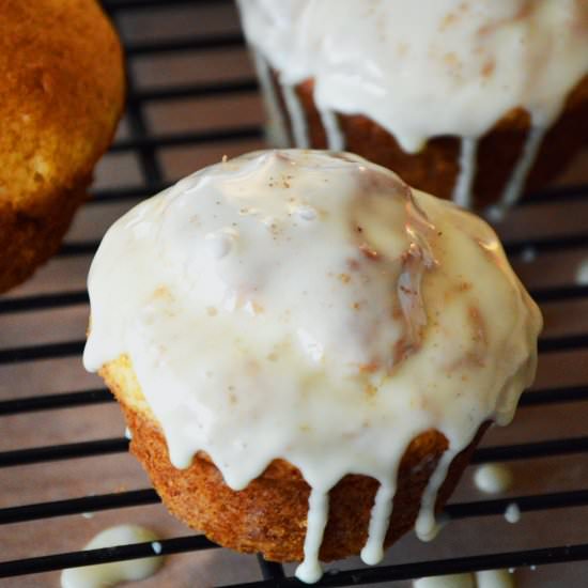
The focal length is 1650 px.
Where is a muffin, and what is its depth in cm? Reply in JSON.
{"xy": [308, 352], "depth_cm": 26.4}
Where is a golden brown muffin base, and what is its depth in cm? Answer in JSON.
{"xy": [277, 488], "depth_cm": 27.0}
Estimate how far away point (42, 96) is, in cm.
31.2
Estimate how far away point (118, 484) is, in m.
0.313
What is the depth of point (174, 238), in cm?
27.4
